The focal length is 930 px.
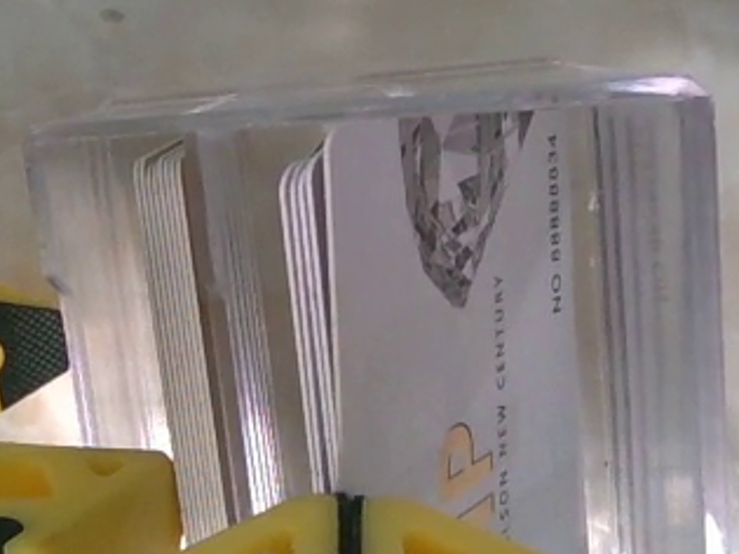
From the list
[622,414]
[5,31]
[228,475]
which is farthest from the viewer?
[5,31]

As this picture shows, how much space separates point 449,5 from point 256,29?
38 millimetres

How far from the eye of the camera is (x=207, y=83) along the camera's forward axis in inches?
7.03

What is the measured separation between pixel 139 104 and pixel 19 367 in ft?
0.189

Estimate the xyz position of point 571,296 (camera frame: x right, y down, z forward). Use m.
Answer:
(0.034, 0.003, 0.156)

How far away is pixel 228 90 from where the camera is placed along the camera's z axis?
0.177m

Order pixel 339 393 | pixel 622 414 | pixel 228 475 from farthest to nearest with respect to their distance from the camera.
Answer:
1. pixel 622 414
2. pixel 228 475
3. pixel 339 393

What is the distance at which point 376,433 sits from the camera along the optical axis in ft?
0.362

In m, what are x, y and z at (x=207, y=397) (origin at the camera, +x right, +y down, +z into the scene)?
(-0.023, 0.017, 0.134)

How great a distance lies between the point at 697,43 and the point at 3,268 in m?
0.152

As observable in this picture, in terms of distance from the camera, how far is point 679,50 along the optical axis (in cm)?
15.0

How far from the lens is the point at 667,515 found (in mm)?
169

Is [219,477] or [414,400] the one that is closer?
[414,400]

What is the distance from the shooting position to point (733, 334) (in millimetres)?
159

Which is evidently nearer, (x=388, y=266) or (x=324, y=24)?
(x=388, y=266)

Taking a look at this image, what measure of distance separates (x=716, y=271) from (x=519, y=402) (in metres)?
0.043

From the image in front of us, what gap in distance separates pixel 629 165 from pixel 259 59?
0.071m

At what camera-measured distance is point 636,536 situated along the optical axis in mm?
171

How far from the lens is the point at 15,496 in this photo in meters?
0.114

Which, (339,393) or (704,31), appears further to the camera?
(704,31)

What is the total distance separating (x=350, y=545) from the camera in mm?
81

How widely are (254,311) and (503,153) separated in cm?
4.2

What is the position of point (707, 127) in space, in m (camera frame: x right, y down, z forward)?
(0.055, -0.025, 0.151)
